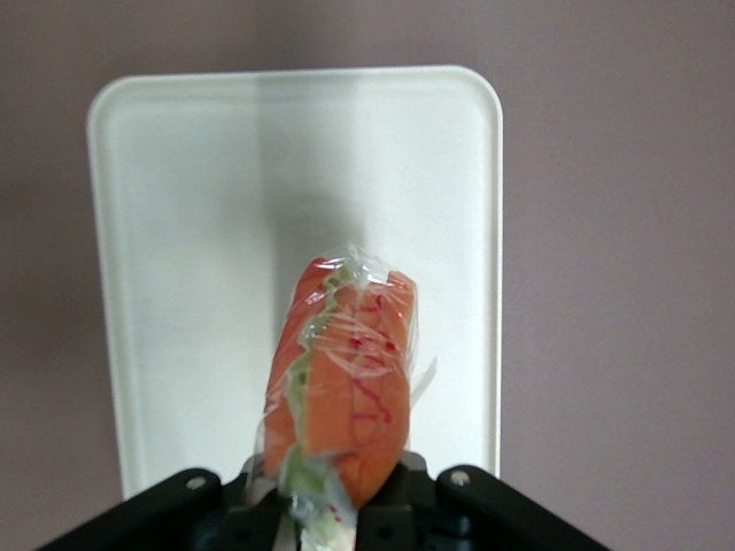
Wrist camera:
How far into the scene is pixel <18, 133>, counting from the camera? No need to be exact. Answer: Around 29 cm
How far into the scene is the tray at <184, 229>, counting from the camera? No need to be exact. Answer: Around 30 cm
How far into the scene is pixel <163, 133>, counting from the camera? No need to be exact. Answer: Around 29 cm
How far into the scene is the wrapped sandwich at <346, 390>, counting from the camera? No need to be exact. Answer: Around 12 cm
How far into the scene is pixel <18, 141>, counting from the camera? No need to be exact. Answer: Around 29 cm
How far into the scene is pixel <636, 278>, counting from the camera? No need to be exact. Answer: Around 30 cm
